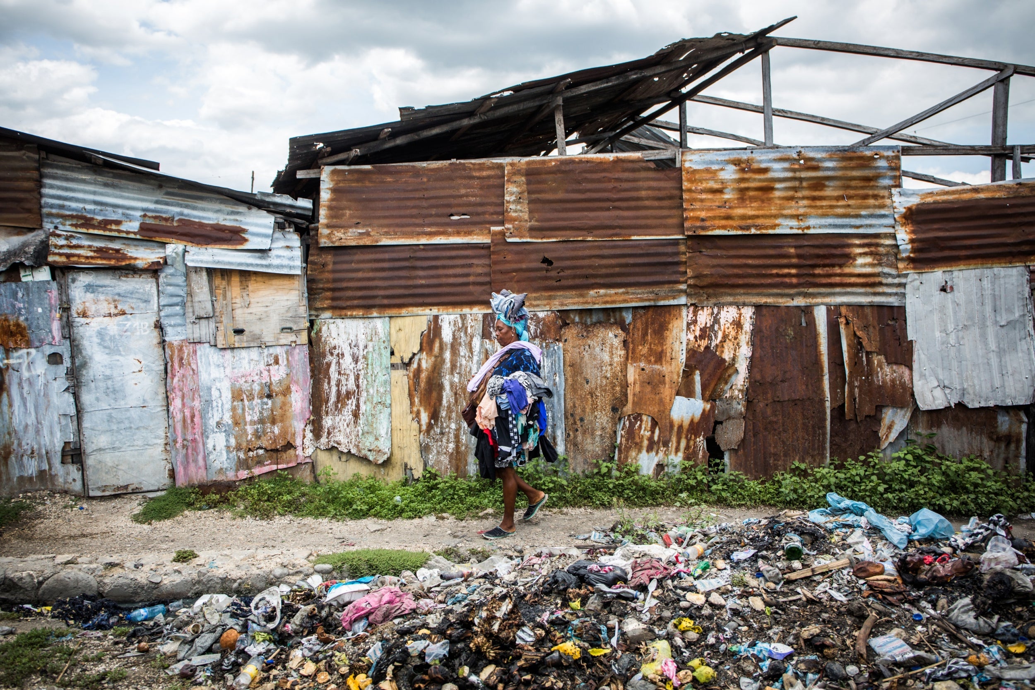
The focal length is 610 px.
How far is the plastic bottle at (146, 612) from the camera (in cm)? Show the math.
Endpoints: (127, 618), (166, 609)
Real size: about 25.7 cm
Size in the image = sqrt((166 - 127)^2 + (618 - 609)^2) = 40 px
Distance from the camera = focal length * real size / size in the image = 610 * 25.7 / 40 = 391.9 cm
